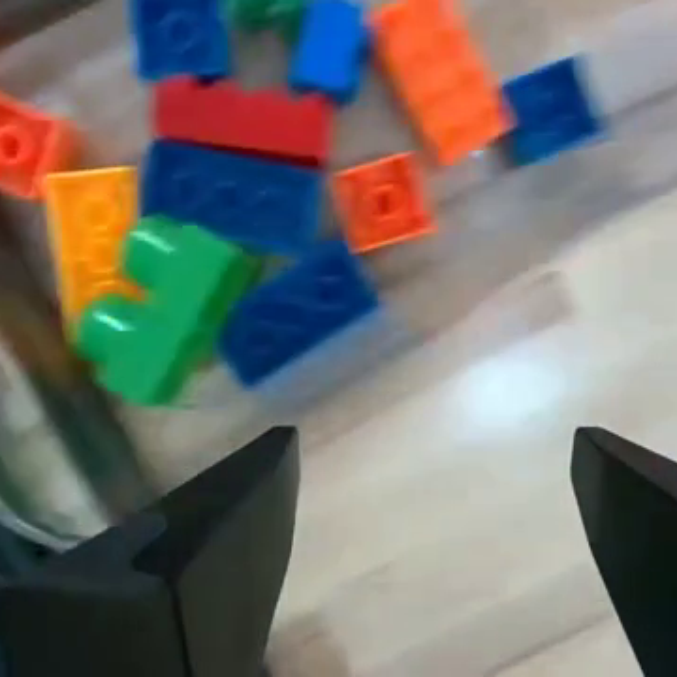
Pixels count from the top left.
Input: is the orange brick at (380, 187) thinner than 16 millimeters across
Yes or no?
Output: No.
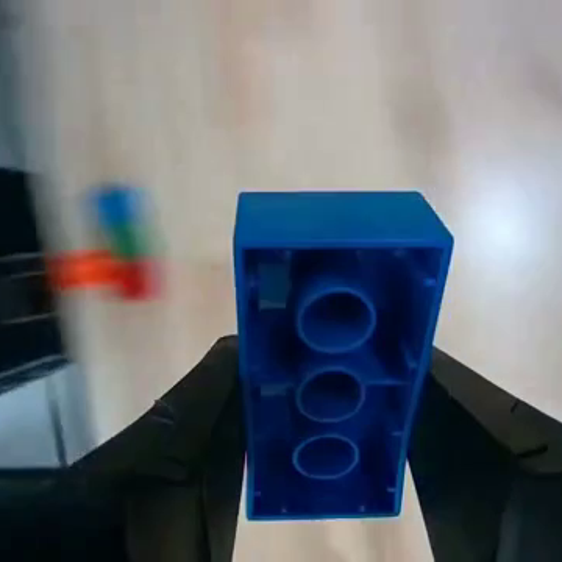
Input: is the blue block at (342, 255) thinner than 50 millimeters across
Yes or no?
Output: Yes.
